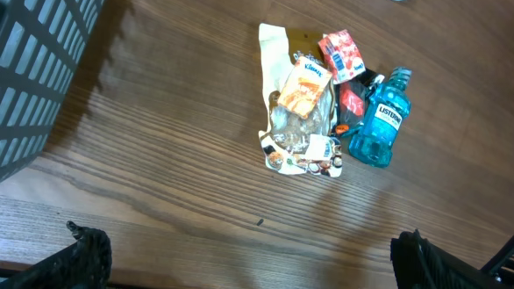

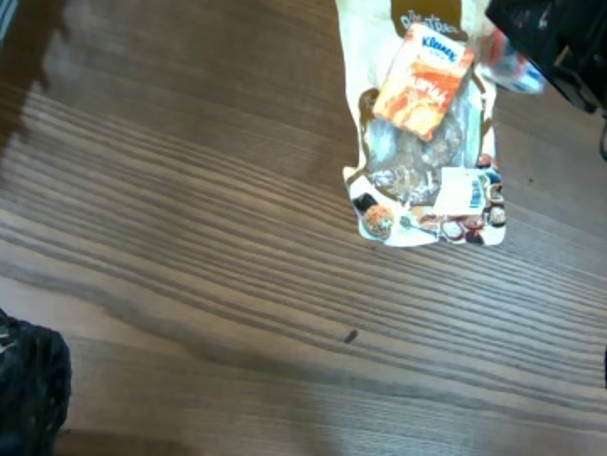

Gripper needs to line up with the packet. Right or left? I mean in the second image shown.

right

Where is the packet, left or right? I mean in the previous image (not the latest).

right

